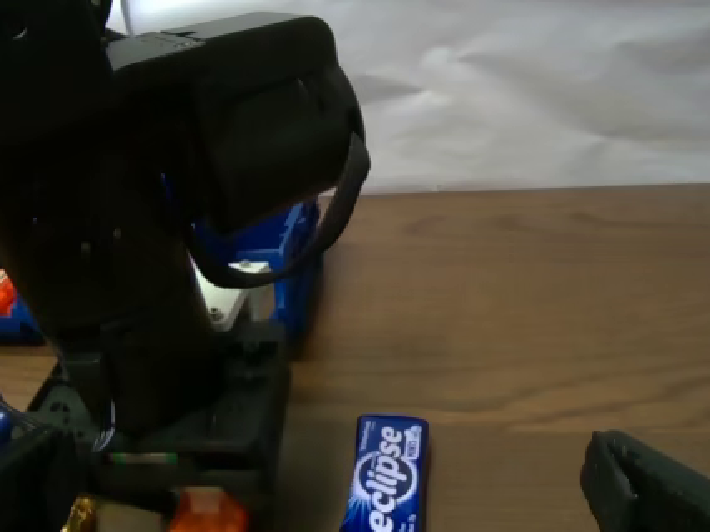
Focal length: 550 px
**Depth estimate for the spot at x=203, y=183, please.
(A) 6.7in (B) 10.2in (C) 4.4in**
A

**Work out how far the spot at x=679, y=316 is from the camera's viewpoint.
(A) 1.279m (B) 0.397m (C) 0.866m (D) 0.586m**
B

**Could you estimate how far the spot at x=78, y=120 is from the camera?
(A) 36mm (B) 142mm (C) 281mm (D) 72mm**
B

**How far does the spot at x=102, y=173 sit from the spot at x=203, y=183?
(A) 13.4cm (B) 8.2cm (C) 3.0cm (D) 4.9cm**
C

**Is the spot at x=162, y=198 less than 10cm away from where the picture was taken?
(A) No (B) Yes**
A

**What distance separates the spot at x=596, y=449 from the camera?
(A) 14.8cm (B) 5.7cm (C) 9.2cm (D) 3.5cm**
C

